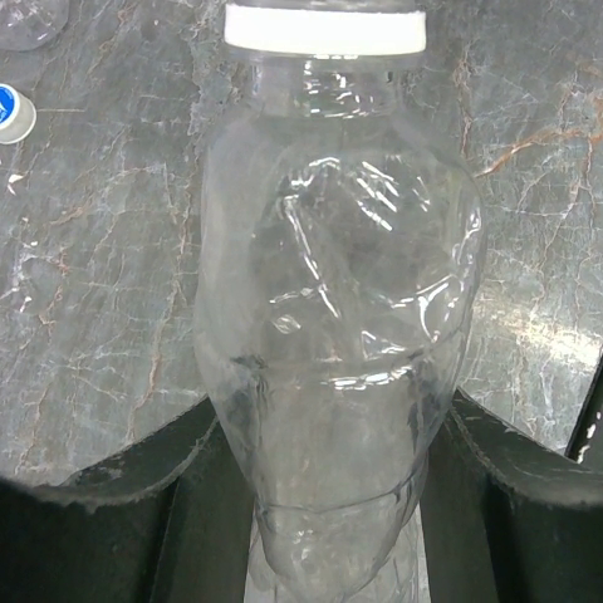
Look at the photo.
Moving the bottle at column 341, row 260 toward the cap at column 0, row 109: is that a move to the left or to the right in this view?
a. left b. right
a
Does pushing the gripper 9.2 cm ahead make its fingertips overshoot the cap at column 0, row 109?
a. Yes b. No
b
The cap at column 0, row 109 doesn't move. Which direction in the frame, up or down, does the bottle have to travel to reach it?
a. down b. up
b
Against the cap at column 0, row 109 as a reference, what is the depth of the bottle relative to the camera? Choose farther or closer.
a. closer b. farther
a
